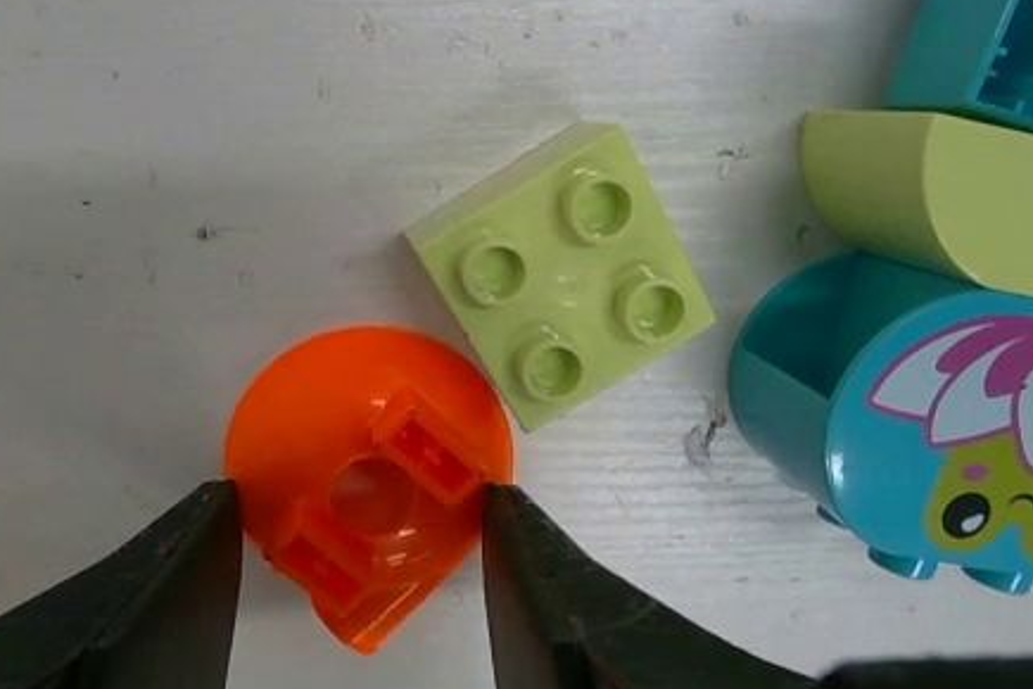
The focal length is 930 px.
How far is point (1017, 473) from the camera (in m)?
0.127
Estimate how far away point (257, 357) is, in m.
0.147
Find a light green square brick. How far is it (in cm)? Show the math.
Location: (559, 264)
Endpoints: (466, 331), (663, 213)
Apparent span = √((663 - 466)² + (331 - 213)²) = 230 px
Physical span ≈ 3.1 cm
Depth = focal length × physical span / apparent span = 930 × 3.1 / 230 = 12.5 cm
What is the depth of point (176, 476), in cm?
15.2
